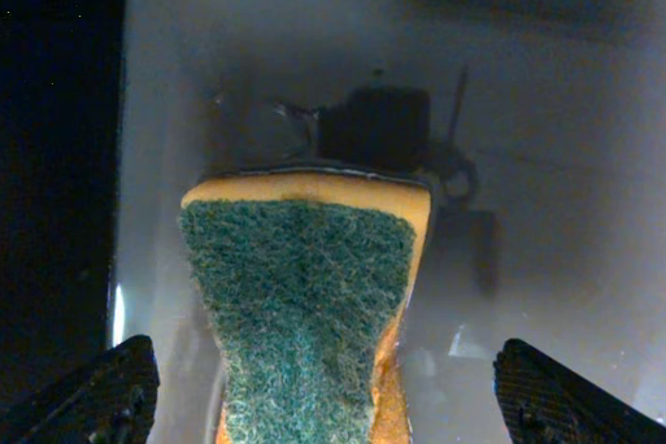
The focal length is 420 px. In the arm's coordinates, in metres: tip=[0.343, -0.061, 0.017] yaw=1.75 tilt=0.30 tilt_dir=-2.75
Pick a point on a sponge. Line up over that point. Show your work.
Sponge: pixel (304, 303)
Spot straight below the gripper: (321, 359)
Error right in the picture ≈ -0.003 m
Error up in the picture ≈ 0.015 m
Picture right, in the arm's axes = (cos(yaw), sin(yaw)) = (cos(1.75), sin(1.75)) = (-0.178, 0.984)
Picture up, in the arm's axes = (-sin(yaw), cos(yaw)) = (-0.984, -0.178)
Move = error right × picture right + error up × picture up = -0.003 × (-0.178, 0.984) + 0.015 × (-0.984, -0.178) = (-0.014, -0.006) m
New position = tip + move = (0.343, -0.061) + (-0.014, -0.006) = (0.329, -0.067) m
Distance to move = √((-0.014)² + (-0.006)²) = 0.015 m
Lined up to begin with (within 0.02 m)? 0.015 < 0.02, so yes
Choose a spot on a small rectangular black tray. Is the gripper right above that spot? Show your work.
Small rectangular black tray: pixel (557, 133)
Spot straight below the gripper: (321, 359)
Error right in the picture ≈ 0.058 m
Error up in the picture ≈ 0.050 m
Picture right, in the arm's axes = (cos(yaw), sin(yaw)) = (cos(1.75), sin(1.75)) = (-0.178, 0.984)
Picture up, in the arm's axes = (-sin(yaw), cos(yaw)) = (-0.984, -0.178)
Move = error right × picture right + error up × picture up = 0.058 × (-0.178, 0.984) + 0.050 × (-0.984, -0.178) = (-0.060, 0.048) m
New position = tip + move = (0.343, -0.061) + (-0.060, 0.048) = (0.283, -0.013) m
Distance to move = √((-0.060)² + 0.048²) = 0.077 m
Lined up (within 0.02 m)? 0.077 ≥ 0.02, so no
